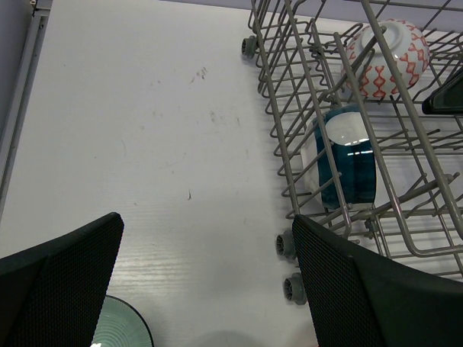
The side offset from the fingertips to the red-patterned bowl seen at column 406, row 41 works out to 0.24 m to the right.
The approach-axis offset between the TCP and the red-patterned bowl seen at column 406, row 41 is 0.30 m.
